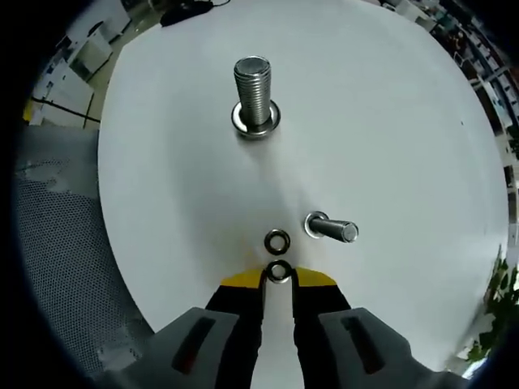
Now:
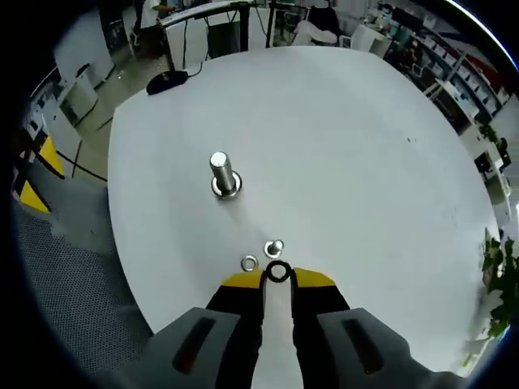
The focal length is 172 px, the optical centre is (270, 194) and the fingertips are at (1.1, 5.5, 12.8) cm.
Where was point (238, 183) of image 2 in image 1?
[275, 117]
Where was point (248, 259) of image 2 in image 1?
[276, 235]
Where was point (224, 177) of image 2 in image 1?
[255, 100]
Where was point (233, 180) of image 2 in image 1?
[268, 110]
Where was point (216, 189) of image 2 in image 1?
[239, 122]
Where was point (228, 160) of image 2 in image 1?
[268, 69]
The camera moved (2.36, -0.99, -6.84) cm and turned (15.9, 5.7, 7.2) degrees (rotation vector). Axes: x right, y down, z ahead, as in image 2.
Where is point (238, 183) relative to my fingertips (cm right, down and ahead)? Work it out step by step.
Same point in image 1: (275, 117)
Lens distortion: small
Corrected for the turn = (275, 117) rotated by (-15.9, -5.7, -7.2) degrees = (252, 170)
Disparity in x = 252 - 238 = 14 px
Pixels from centre = 252 - 270 = -18 px
Depth = (focal length * move right - pixels from centre * move ahead) / disparity = (172 * 2.36 - (-18) * (-6.84)) / 14 = (405.92 - 123.12) / 14 = 282.8 / 14 = 20.2 cm
Right of the camera = (x - centre x) * depth / focal length = (238 - 270) * 20.2 / 172 = -3.8 cm
Down from the camera = (y - centre y) * depth / focal length = (183 - 194) * 20.2 / 172 = -1.3 cm
Offset = (right, down, depth) - fingertips = (-3.8, -1.3, 20.2) - (1.1, 5.5, 12.8) = (-4.9, -6.8, 7.4) cm
Between the fingers? no
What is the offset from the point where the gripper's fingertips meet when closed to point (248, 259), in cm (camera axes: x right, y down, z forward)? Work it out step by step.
Same point in image 1: (276, 235)
Lens distortion: too large to triangulate
Depth by eye: about 18.2 cm
Right of the camera: about -2.5 cm
Down from the camera: about 7.4 cm
Offset = (right, down, depth) - fingertips = (-2.5, 7.4, 18.2) - (1.1, 5.5, 12.8) = (-3.6, 1.9, 5.4) cm
Between the fingers? no
